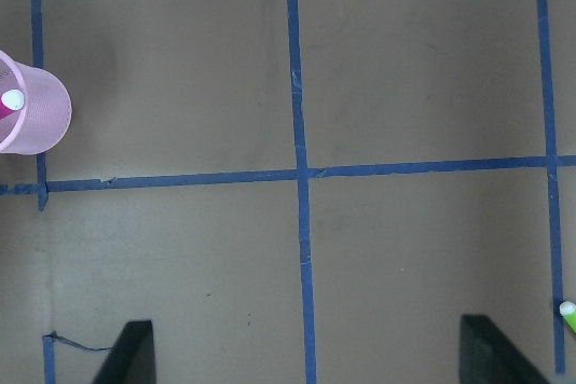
Own-frame vertical gripper shift toward the pink pen at [11, 101] = up
the pink pen at [11, 101] along-axis offset from the jaw tips = 211 millimetres
lateral gap from the fingertips to the pink pen at [11, 101] = 197 millimetres to the left
